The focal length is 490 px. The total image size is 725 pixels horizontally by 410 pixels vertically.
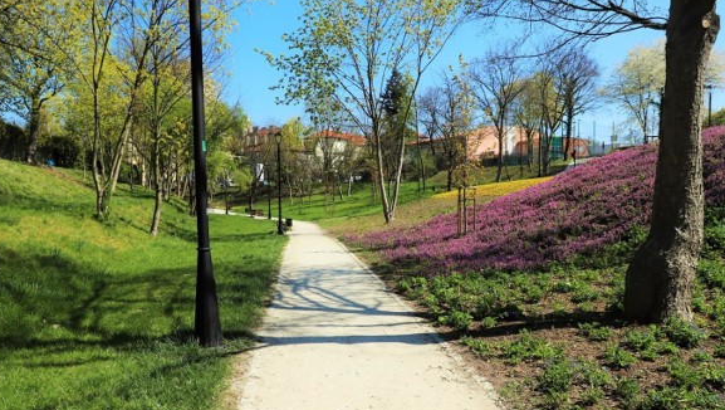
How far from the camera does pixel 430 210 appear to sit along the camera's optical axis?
27.0m

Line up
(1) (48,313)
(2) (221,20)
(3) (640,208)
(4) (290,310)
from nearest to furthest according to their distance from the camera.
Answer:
(1) (48,313), (4) (290,310), (3) (640,208), (2) (221,20)

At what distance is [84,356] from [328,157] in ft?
190

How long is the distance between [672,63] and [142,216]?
19948 millimetres

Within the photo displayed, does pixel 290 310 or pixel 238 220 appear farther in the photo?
pixel 238 220

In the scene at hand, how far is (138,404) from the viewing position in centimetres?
419

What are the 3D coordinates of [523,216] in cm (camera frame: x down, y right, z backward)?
(35, 473, -1429)

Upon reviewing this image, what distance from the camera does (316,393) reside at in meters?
4.63

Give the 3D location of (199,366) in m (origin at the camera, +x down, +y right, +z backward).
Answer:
(1.72, -1.74, -5.19)

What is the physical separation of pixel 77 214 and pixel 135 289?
5.87 m

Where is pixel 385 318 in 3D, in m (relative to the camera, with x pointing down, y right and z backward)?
(1.73, 0.34, -7.41)

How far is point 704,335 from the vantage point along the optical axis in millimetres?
5073

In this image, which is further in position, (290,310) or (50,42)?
(50,42)

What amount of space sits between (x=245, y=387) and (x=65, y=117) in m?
32.8

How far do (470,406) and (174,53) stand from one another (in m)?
15.9

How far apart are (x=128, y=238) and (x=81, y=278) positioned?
5548 millimetres

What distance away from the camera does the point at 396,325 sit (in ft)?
23.1

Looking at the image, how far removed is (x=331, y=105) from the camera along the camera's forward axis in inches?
1011

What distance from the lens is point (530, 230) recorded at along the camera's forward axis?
40.2ft

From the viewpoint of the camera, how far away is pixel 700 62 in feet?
18.2

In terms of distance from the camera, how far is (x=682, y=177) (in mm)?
5650

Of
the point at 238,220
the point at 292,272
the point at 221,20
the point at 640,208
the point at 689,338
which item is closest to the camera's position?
the point at 689,338

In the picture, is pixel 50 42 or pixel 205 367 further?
pixel 50 42
